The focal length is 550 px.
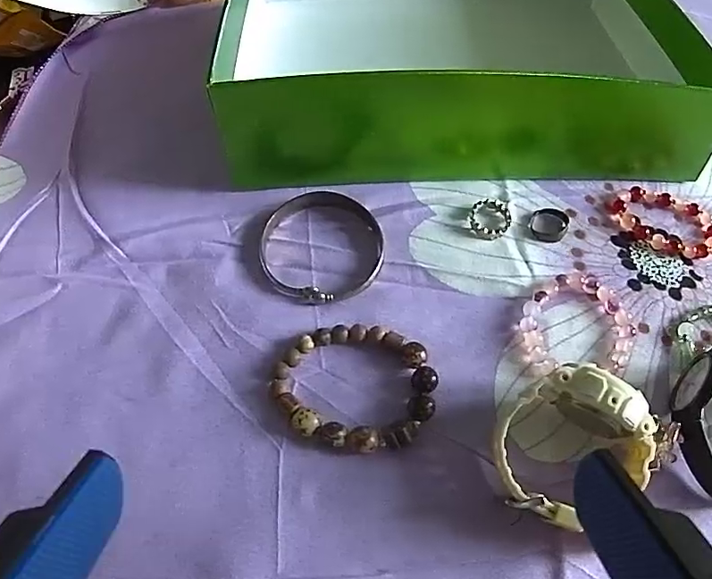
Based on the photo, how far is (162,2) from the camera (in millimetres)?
406

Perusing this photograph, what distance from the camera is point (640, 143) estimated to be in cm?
26.3

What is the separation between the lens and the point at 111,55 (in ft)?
1.203

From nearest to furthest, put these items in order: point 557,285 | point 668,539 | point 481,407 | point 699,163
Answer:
point 668,539 < point 481,407 < point 557,285 < point 699,163

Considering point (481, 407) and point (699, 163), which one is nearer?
point (481, 407)

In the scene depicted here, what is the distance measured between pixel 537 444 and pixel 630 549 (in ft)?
0.449

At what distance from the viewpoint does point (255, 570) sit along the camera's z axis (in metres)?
0.192

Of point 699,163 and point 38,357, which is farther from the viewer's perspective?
point 699,163

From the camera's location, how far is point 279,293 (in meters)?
0.255

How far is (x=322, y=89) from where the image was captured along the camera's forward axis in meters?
0.231

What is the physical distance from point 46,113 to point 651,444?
410 mm

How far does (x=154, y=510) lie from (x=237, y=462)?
0.042 metres

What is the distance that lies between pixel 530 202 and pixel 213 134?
18.6 centimetres

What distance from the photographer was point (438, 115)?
0.248m

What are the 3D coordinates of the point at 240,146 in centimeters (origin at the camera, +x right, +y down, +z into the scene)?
(-5.6, -7.0, 25.8)

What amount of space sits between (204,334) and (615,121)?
0.228m

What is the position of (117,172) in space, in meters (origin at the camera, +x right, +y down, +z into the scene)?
(-0.141, -0.069, 0.299)

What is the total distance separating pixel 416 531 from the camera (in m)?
0.199

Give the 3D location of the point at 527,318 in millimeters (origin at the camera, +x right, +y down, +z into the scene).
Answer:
(78, 13, 242)

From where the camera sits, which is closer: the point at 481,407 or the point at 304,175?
the point at 481,407

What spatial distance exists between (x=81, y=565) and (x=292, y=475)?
0.132 metres

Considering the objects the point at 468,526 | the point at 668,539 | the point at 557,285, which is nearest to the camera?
the point at 668,539

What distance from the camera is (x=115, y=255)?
0.269m
